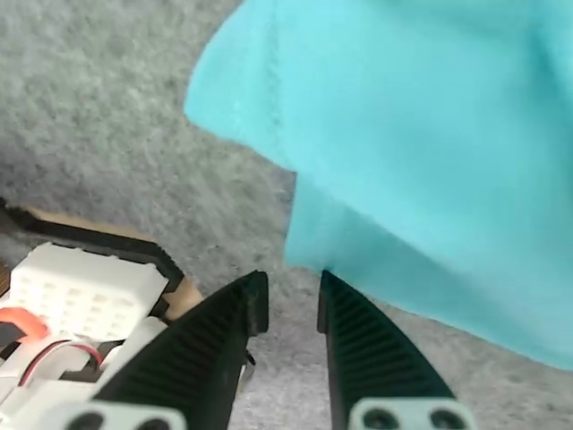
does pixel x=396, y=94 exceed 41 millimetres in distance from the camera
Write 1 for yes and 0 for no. 1
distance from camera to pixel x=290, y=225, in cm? 12.8 centimetres
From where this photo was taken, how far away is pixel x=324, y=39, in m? 0.093 metres
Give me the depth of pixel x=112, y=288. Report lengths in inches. 5.9 inches
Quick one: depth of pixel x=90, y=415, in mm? 71 millimetres
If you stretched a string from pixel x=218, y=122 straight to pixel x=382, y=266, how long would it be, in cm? 6.7 centimetres
